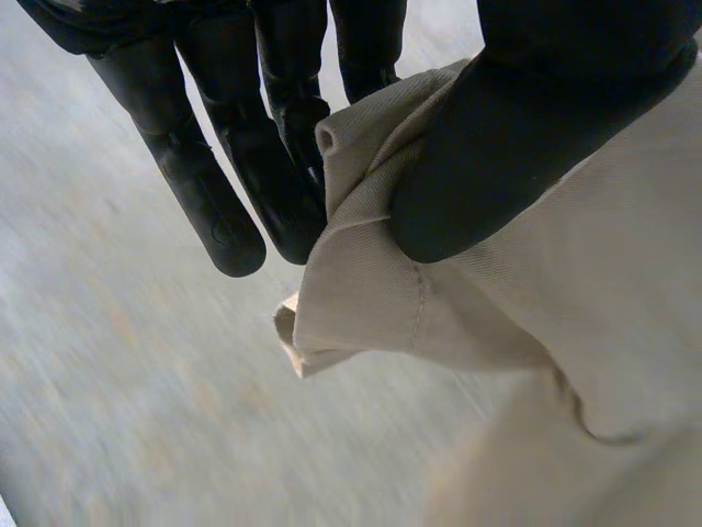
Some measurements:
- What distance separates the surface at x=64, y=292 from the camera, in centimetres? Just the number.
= 59
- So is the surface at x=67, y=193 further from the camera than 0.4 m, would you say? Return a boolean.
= True
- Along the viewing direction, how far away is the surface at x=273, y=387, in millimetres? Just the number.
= 577
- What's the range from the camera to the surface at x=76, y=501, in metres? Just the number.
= 0.54
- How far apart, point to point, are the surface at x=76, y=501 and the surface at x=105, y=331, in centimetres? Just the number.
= 21
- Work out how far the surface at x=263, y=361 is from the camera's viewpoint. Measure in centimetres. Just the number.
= 58
